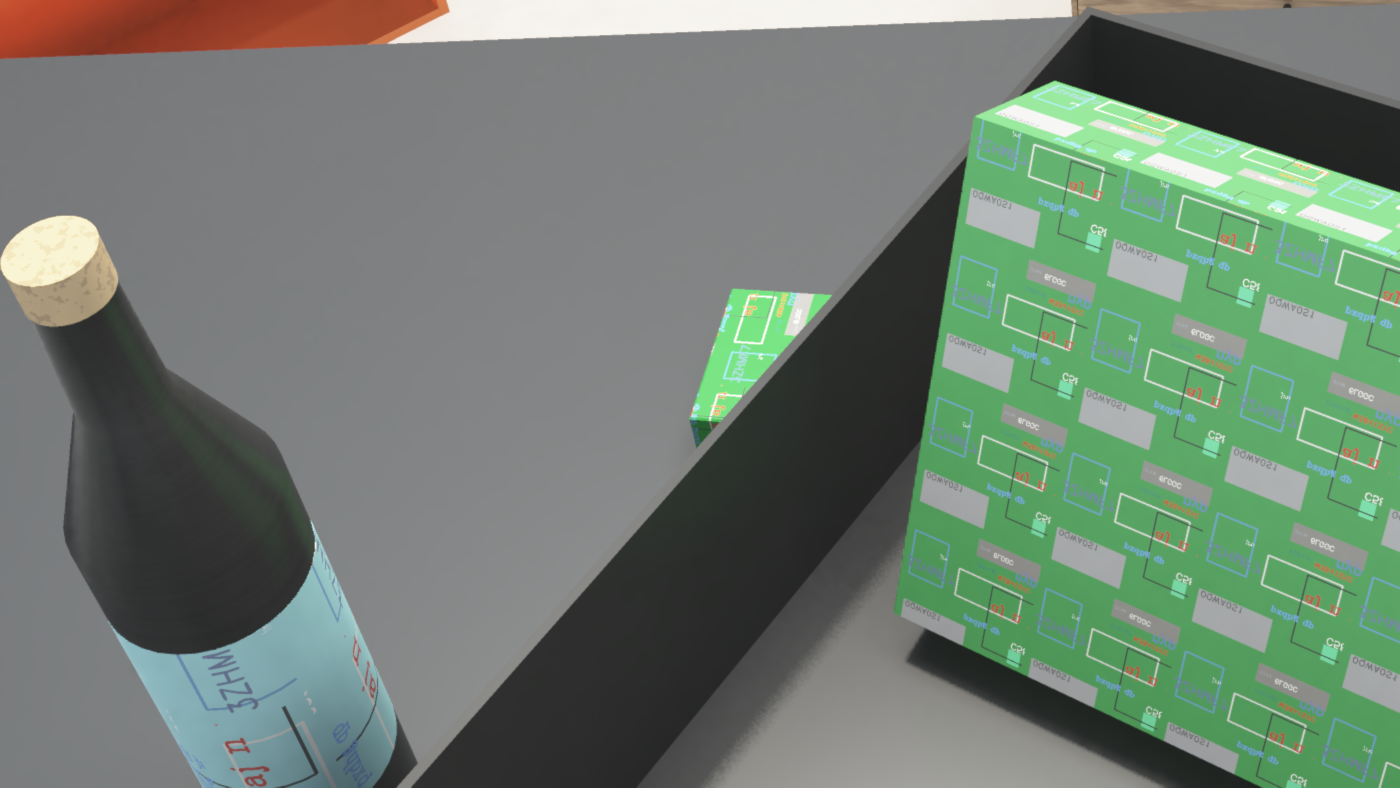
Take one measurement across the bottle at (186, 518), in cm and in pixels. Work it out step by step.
Real size ~ 7.4 cm
Edges: (78, 566), (288, 473)
Apparent size = sqrt((288 - 78)**2 + (566 - 473)**2) = 230 px
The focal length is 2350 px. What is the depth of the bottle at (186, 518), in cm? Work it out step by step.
Distance = focal length * real size / apparent size = 2350 * 7.4 / 230 = 75.6 cm
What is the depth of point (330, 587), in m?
0.819
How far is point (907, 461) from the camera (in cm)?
98.2
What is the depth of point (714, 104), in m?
1.165
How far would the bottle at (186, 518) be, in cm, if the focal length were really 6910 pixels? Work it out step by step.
Distance = focal length * real size / apparent size = 6910 * 7.4 / 230 = 222.3 cm
